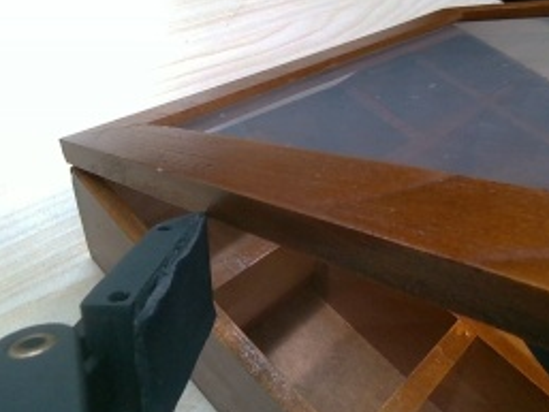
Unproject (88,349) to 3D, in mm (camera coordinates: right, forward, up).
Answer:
(-28, 74, -22)

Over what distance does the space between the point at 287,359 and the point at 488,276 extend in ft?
0.432

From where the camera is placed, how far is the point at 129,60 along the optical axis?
30.6 centimetres

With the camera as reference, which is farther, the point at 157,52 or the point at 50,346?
the point at 157,52

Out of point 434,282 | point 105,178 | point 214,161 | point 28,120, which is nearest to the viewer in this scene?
point 434,282

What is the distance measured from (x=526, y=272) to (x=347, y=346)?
0.136m

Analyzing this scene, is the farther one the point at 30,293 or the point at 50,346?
the point at 30,293

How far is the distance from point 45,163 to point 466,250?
0.729ft

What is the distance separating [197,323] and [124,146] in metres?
0.076

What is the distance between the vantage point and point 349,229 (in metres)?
0.074

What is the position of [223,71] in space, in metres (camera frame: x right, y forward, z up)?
(-0.033, 0.314, 0.090)

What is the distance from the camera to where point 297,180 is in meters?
0.094

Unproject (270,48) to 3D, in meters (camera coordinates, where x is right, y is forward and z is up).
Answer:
(-0.002, 0.346, 0.117)

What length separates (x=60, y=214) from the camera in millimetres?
216

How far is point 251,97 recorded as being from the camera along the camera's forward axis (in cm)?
20.1

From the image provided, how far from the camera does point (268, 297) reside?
18.6cm

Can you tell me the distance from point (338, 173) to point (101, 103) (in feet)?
0.717

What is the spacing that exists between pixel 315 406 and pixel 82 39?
10.72 inches

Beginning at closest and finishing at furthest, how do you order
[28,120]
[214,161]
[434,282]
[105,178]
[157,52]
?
[434,282], [214,161], [105,178], [28,120], [157,52]

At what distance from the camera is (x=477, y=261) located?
0.200 feet

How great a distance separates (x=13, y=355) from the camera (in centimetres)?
6.8

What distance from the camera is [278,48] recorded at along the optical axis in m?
0.349

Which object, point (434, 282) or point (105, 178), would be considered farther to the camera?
point (105, 178)
